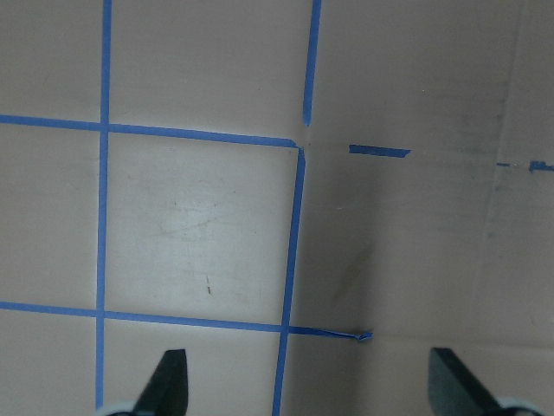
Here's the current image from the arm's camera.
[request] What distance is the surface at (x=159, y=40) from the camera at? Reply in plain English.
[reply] The distance between the camera and the surface at (x=159, y=40) comes out to 18.3 inches.
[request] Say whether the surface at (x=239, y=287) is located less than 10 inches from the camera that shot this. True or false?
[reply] false
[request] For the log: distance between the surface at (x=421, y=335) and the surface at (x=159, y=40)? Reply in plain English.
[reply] The real-world distance between the surface at (x=421, y=335) and the surface at (x=159, y=40) is approximately 19.2 inches.
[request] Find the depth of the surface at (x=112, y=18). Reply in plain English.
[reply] Looking through the camera, the surface at (x=112, y=18) is about 18.1 inches away.
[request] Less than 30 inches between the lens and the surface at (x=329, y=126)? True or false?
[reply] true
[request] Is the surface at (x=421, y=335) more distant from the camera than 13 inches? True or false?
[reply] true
